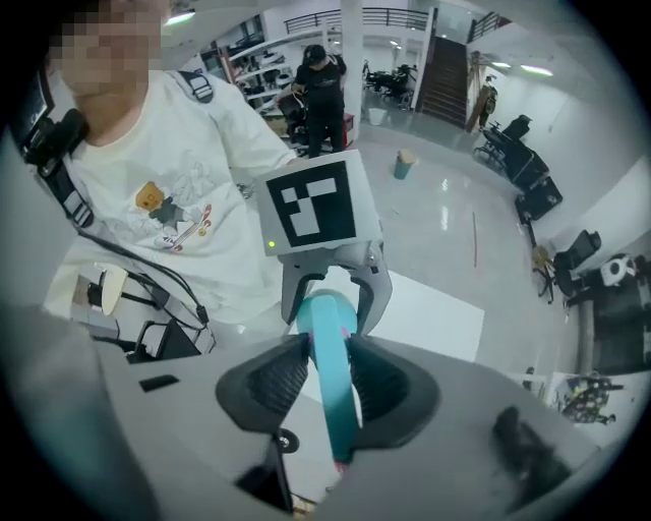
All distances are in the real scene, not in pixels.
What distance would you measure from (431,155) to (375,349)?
3430 millimetres

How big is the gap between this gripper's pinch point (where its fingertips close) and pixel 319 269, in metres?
0.07

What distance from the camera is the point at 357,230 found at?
0.10 meters

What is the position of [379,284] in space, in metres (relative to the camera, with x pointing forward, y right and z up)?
(0.162, 0.055, -0.025)

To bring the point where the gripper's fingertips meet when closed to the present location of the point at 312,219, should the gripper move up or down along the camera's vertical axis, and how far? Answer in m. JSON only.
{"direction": "up", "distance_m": 0.082}

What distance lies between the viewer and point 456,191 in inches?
72.76

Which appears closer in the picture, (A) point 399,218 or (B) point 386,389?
(B) point 386,389

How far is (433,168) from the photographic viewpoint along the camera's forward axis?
2.05m

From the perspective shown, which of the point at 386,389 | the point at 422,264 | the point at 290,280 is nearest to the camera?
the point at 386,389

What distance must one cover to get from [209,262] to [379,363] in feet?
1.25

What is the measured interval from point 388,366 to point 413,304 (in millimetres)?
637

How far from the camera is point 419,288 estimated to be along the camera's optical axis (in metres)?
0.62

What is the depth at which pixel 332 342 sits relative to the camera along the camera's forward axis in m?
0.09

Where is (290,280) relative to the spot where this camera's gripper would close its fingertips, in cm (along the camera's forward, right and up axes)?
(6.8, -3.9, 3.1)

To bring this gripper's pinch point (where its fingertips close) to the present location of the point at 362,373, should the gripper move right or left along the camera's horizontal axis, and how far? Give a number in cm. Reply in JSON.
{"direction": "right", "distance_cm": 2.9}

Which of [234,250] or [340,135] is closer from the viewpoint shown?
[234,250]

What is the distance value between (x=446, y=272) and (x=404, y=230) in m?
0.66

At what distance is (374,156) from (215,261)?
9.084 feet

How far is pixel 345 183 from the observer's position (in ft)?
0.29

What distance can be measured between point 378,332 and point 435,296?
11.97 inches

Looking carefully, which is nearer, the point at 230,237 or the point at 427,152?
the point at 230,237

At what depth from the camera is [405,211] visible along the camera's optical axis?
1.75 meters

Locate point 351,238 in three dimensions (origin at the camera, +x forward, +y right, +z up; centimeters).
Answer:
(10.9, 1.6, 1.7)

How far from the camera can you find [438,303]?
0.58 m

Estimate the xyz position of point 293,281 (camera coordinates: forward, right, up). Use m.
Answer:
(0.174, -0.042, -0.023)

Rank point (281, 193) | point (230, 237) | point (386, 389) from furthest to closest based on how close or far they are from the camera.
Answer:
1. point (230, 237)
2. point (281, 193)
3. point (386, 389)

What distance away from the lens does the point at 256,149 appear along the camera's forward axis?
267mm
